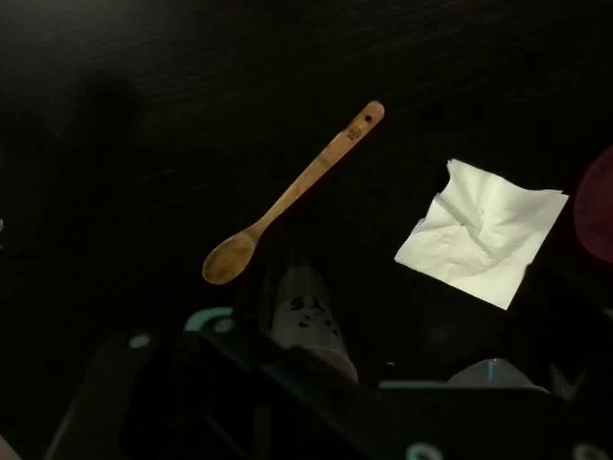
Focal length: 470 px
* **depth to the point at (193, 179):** 54.5 centimeters.
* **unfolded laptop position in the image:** Can't see any unfolded laptop.
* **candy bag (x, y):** No candy bag visible.
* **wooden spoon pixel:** (294, 191)
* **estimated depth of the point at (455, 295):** 63.6 centimeters.
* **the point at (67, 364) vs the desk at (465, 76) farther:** The point at (67, 364).
